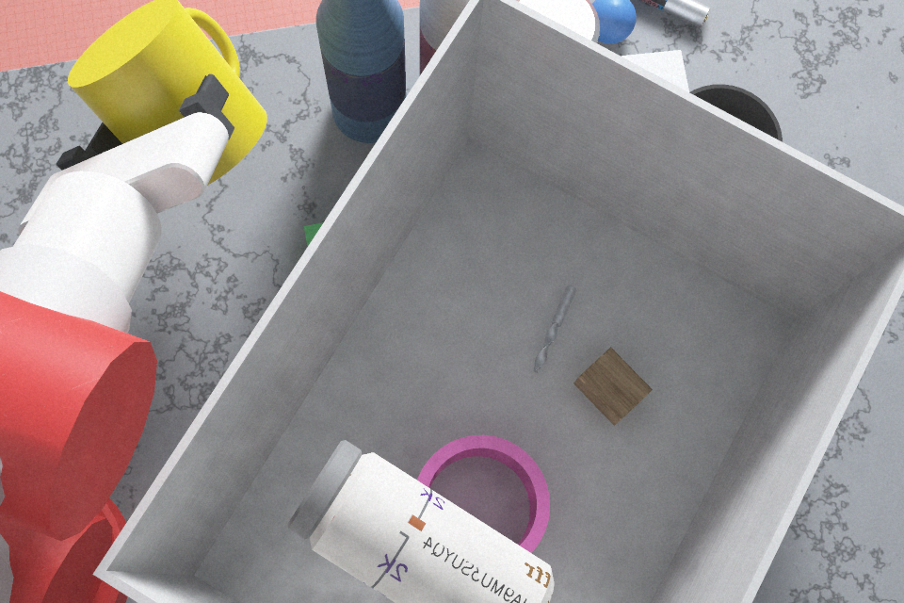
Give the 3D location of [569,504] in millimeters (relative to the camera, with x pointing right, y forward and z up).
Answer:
(86, 770, -148)

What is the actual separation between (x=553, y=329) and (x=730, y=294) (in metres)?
0.142

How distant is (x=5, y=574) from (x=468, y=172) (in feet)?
1.439

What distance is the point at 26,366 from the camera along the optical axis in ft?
1.561

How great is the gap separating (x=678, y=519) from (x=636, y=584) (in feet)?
0.186

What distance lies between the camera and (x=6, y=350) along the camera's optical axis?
1.573 ft

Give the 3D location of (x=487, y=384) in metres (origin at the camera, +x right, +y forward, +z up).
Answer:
(0.027, 0.792, -0.063)

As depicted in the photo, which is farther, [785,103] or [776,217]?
[785,103]

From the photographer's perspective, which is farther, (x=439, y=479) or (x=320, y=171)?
(x=320, y=171)

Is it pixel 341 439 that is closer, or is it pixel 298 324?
pixel 298 324

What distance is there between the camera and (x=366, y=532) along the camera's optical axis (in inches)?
23.23

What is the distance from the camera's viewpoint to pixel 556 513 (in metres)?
0.768

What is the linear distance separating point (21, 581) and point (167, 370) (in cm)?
21.2

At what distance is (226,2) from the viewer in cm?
190.7

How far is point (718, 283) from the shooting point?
32.21 inches

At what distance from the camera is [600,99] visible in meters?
0.673

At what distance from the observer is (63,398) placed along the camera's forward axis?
470 millimetres
